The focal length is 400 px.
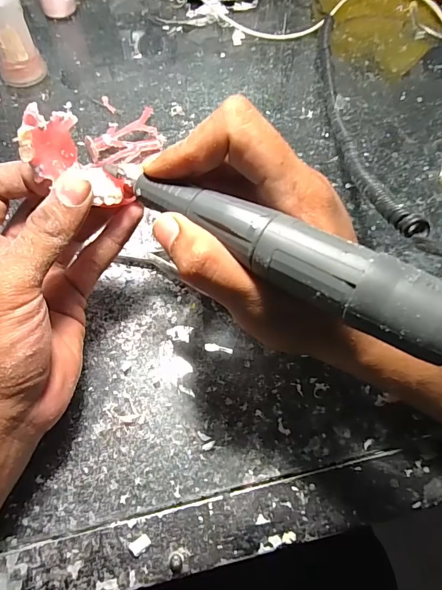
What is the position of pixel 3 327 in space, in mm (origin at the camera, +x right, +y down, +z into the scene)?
(-94, 14, 169)

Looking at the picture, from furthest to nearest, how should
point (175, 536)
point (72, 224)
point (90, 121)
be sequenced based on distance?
point (90, 121) → point (175, 536) → point (72, 224)

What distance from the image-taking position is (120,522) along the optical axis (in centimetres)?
21.8

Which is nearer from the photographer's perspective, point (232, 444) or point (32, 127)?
point (32, 127)

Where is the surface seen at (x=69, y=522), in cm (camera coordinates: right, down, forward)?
(-8.4, 12.6, 21.6)

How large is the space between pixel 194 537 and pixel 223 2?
507 mm

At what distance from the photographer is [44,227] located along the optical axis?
18.2cm

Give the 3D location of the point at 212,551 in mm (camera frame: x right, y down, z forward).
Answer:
(-5, 138, 213)

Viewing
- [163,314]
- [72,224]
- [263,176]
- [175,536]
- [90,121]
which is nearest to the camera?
[263,176]

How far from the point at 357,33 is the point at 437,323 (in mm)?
431

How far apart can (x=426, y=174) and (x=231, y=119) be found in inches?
10.11

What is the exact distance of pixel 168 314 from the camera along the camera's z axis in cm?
27.6

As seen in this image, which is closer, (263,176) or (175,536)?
(263,176)

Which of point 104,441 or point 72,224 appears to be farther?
point 104,441

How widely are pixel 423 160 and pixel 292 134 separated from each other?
113mm

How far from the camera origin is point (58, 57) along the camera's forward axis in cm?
41.1

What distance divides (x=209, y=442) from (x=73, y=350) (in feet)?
0.314

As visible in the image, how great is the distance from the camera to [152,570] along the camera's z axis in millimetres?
208

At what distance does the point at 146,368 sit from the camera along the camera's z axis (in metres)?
0.258

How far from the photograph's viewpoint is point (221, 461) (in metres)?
0.233

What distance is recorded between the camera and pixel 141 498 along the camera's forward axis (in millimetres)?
222

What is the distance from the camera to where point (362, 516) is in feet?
0.732

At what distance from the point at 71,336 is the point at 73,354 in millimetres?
10
